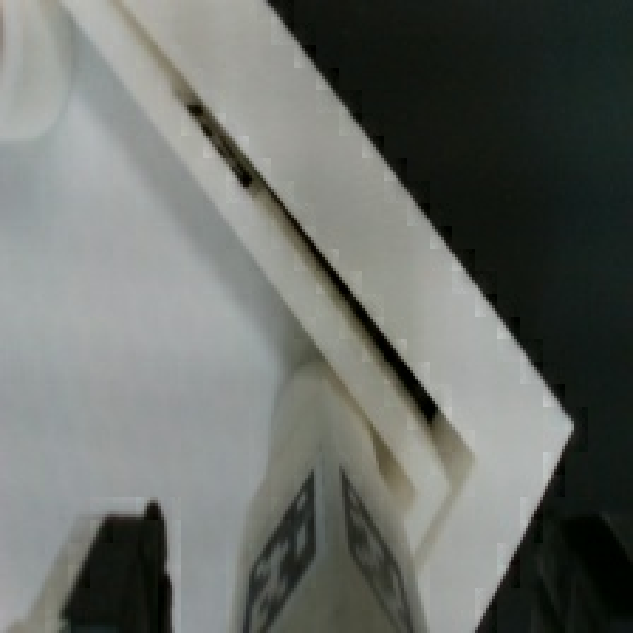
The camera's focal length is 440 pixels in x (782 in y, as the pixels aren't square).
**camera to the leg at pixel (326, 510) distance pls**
That's 8.4cm.

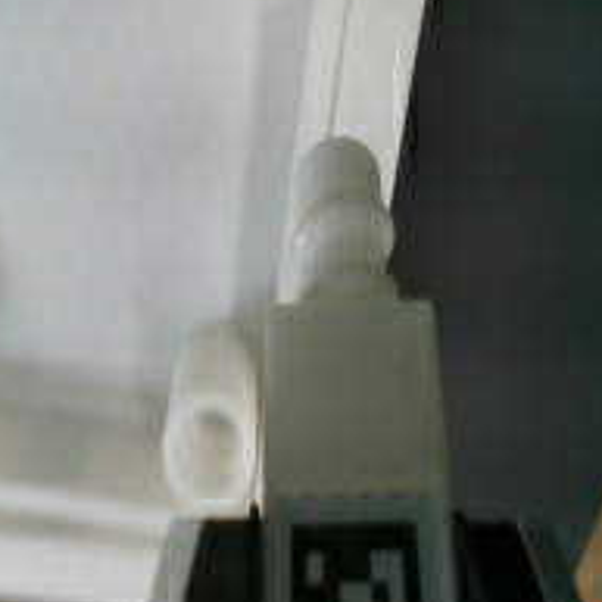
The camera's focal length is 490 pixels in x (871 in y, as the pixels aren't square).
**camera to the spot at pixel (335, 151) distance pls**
That's 9.6cm.

